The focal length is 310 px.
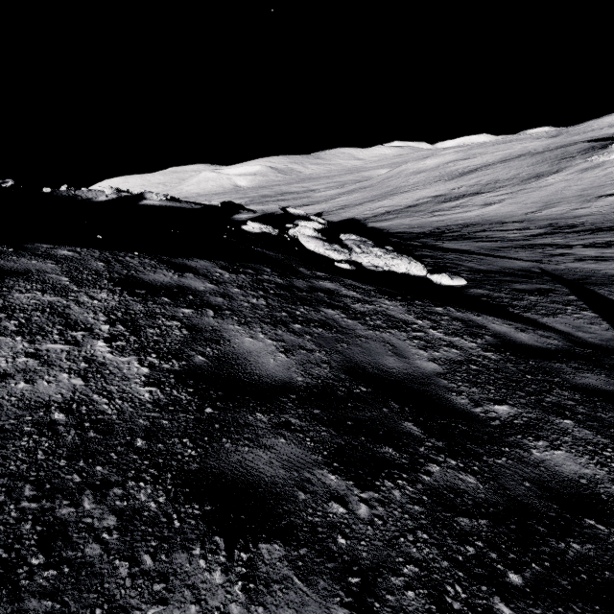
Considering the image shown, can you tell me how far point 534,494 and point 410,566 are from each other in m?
1.25

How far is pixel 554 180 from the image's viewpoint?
91.6ft

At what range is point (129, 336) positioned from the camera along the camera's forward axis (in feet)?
10.3

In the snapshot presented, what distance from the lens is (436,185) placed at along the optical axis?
4488 cm

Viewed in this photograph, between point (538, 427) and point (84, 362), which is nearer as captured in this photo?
point (84, 362)

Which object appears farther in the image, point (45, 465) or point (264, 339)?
point (264, 339)

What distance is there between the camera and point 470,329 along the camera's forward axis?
197 inches

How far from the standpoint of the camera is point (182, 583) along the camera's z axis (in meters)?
1.39

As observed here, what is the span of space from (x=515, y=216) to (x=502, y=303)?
19022mm

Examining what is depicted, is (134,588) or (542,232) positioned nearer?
(134,588)

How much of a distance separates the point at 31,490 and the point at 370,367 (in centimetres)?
294

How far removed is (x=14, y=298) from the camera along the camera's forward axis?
3.28 m

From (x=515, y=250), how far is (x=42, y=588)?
16539 millimetres

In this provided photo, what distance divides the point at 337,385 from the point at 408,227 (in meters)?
25.0

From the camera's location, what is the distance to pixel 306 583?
147cm

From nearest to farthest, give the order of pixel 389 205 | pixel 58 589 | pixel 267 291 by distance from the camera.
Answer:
pixel 58 589 < pixel 267 291 < pixel 389 205

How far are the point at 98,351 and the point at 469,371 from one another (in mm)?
4117

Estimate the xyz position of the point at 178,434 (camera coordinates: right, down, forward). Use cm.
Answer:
(-92, 91, 221)

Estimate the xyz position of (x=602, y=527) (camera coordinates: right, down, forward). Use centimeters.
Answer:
(197, 147, 205)

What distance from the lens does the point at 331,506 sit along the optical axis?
1.87 m

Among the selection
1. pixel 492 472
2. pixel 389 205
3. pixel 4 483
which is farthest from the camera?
pixel 389 205

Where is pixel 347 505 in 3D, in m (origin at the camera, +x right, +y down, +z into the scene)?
(0.25, 1.22, 1.90)

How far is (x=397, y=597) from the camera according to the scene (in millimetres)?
1480
